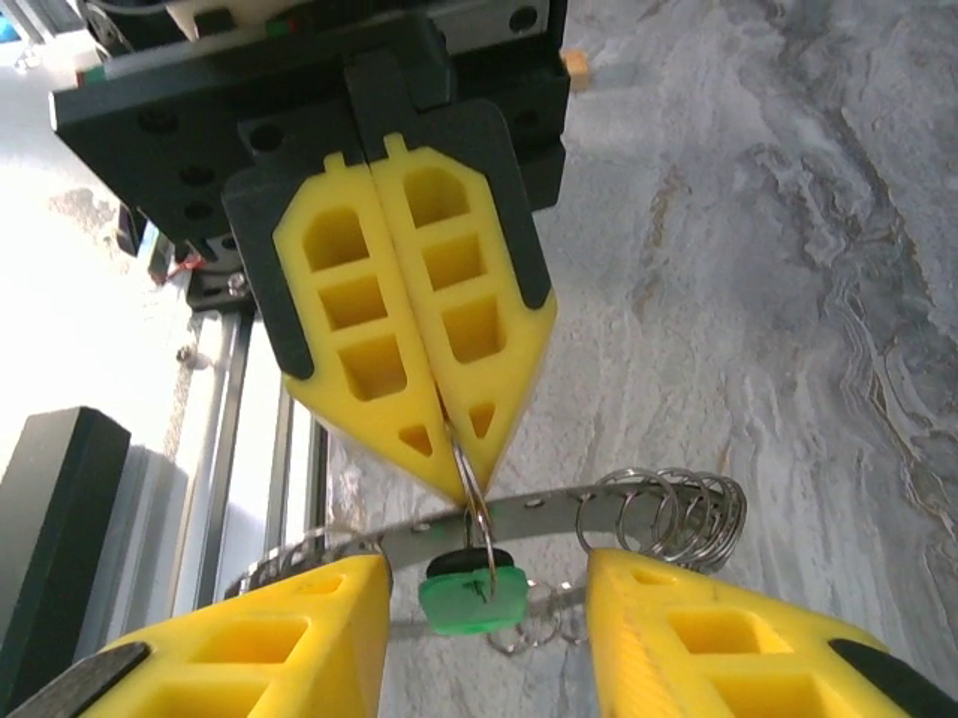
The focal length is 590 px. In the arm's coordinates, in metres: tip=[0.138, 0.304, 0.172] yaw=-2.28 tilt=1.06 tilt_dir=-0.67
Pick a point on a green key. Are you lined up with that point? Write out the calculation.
Green key: at (460, 605)
Spot straight below the gripper: (493, 598)
Gap right in the image: about -0.006 m
Gap up in the image: about 0.000 m
Image right, in the arm's axes = (cos(yaw), sin(yaw)) = (cos(-2.28), sin(-2.28)) = (-0.651, -0.759)
Image up, in the arm's axes = (-sin(yaw), cos(yaw)) = (0.759, -0.651)
Move = gap right * image right + gap up * image up = -0.006 * (-0.651, -0.759) + 0.000 * (0.759, -0.651) = (0.004, 0.005) m
Target = tip + move = (0.138, 0.304) + (0.004, 0.005) = (0.142, 0.309) m
Length of the move = sqrt(0.004^2 + 0.005^2) = 0.006 m
Lined up (within 0.02 m)? 0.006 < 0.02, so yes
